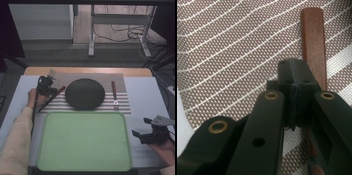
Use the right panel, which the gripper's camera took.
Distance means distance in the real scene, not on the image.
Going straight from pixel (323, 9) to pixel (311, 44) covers 4.1 cm.
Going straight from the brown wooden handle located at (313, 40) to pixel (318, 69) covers 1.9 cm.
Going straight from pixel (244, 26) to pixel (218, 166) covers 9.7 cm.
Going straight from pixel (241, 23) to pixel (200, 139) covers 9.0 cm.
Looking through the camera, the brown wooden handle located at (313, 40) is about 9.9 cm away.
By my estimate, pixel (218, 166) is 5.3 cm from the camera.
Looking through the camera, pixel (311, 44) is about 9.8 cm away.
